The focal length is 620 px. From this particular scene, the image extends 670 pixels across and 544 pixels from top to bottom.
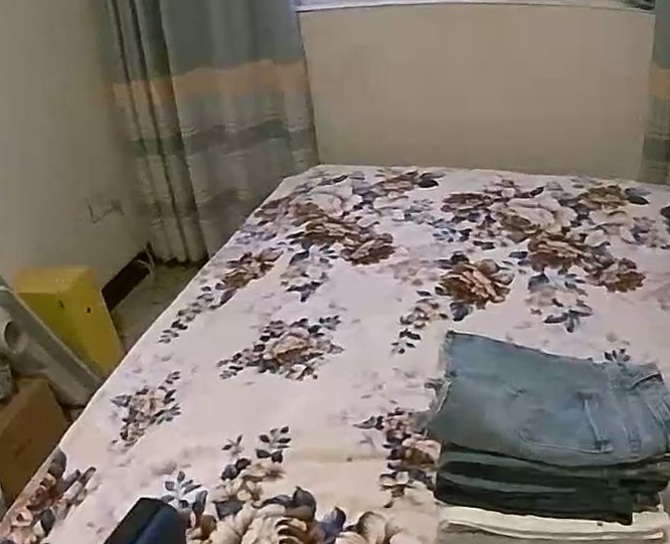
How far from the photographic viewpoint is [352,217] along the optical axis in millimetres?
1633

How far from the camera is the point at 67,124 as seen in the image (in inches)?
83.23

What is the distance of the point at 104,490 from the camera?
3.083 ft

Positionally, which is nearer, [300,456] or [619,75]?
[300,456]

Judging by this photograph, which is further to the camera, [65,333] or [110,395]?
[65,333]

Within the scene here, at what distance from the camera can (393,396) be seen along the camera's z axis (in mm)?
1030

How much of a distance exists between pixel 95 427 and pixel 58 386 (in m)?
0.747

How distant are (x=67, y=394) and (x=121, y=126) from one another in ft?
3.679

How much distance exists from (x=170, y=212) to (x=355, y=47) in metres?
0.989

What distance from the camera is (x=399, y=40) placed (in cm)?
189.7

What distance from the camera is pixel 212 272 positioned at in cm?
151.1

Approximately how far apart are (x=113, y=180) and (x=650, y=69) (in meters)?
1.998

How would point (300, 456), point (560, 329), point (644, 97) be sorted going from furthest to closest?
point (644, 97)
point (560, 329)
point (300, 456)

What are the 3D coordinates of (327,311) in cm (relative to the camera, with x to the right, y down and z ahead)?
(-1.6, 8.1, 128.0)

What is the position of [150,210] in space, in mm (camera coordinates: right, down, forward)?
(-768, -258, 2474)

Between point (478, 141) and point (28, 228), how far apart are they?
157.5 centimetres

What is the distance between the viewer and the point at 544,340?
110.5 cm

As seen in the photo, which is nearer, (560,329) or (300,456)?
(300,456)

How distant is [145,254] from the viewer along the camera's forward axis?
2.569 meters

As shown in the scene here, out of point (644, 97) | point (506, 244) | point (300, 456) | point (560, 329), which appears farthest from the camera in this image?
point (644, 97)

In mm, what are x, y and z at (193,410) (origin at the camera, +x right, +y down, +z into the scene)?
(-260, 244, 1077)

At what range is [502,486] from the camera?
68.2cm

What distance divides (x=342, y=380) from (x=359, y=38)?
1.287 metres
